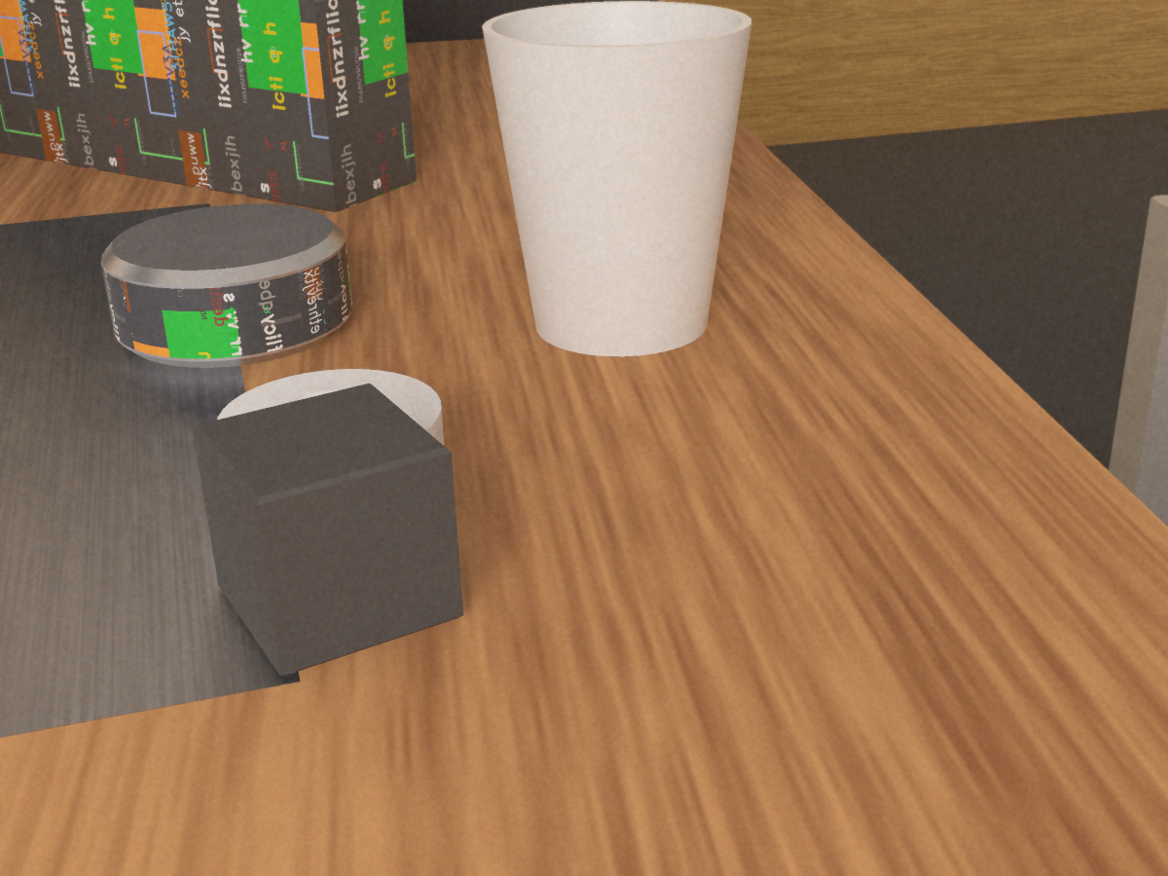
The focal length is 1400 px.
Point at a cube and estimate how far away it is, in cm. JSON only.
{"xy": [331, 524], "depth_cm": 30.6}
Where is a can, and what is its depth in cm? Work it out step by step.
Pixel: (228, 284)
Edge pixels: (108, 298), (349, 273)
Apparent span = √((349 − 108)² + (298 − 273)²) = 242 px
Actual span ≈ 8.2 cm
Distance from the camera = focal length × actual span / apparent span = 1400 × 8.2 / 242 = 47.4 cm
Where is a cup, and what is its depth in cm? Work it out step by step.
Pixel: (619, 164)
Edge pixels: (509, 178), (728, 178)
Apparent span = 728 − 509 = 219 px
Actual span ≈ 7.3 cm
Distance from the camera = focal length × actual span / apparent span = 1400 × 7.3 / 219 = 46.7 cm
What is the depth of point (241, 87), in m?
0.64
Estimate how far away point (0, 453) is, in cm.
42.4
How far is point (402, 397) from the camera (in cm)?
40.6
